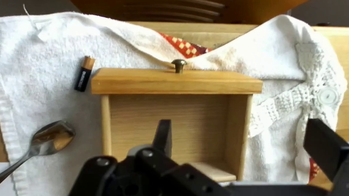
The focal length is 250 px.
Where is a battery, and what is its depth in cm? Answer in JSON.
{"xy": [84, 77], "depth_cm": 33.6}
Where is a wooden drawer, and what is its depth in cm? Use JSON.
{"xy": [177, 83], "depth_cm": 30.1}
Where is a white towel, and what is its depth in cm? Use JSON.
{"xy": [42, 64], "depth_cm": 32.8}
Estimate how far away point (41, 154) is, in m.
0.34
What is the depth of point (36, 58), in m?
0.32
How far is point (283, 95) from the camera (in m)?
0.43
